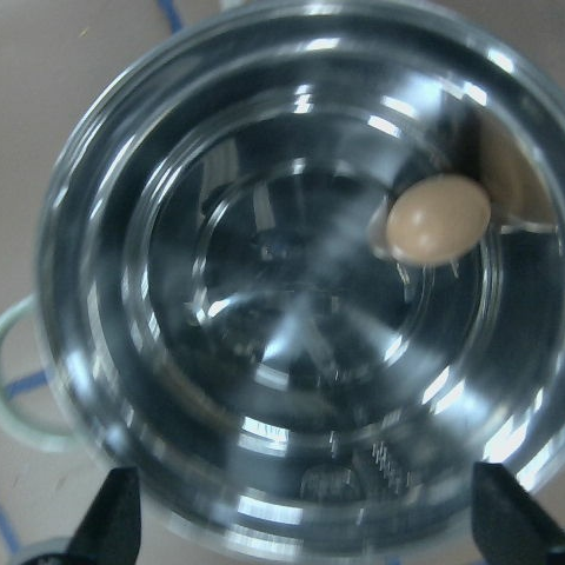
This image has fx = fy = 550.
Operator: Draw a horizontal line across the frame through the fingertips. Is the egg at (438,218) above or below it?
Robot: In the frame, the egg at (438,218) is above the fingertips.
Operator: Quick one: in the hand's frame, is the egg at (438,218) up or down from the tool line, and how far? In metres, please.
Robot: Shift 0.077 m up.
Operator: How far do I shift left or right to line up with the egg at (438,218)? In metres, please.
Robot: 0.075 m to the right, roughly.
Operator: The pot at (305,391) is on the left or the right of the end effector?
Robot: Should be right.
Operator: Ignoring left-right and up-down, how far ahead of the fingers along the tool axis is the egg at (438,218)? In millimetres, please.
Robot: Something like 121 mm.
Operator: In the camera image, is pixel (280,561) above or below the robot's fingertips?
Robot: Pixel (280,561) appears below the robot's fingertips in the camera image.
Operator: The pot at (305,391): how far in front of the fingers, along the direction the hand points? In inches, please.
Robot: Close to 5.8 in.
